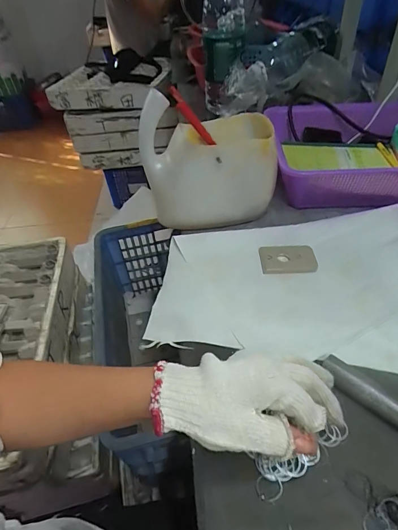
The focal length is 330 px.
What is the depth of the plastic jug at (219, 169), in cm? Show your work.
Endpoints: (161, 92), (161, 224)
Physical size: about 20.0 cm
Apparent size = 224 - 92 = 132 px
Depth = focal length * physical size / apparent size = 330 * 20.0 / 132 = 50.0 cm
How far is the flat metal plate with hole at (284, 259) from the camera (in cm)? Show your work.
Endpoints: (260, 260), (316, 259)
Physical size: about 8.2 cm
Apparent size = sqrt((316 - 260)^2 + (260 - 259)^2) = 56 px
Depth = focal length * physical size / apparent size = 330 * 8.2 / 56 = 48.3 cm
